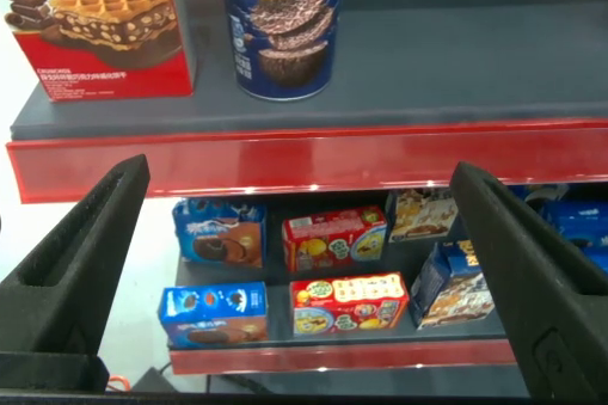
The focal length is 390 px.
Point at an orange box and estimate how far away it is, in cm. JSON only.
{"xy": [347, 304], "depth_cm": 45.8}
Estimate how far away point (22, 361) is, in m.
0.065
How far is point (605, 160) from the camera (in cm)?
23.2
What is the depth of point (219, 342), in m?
0.487
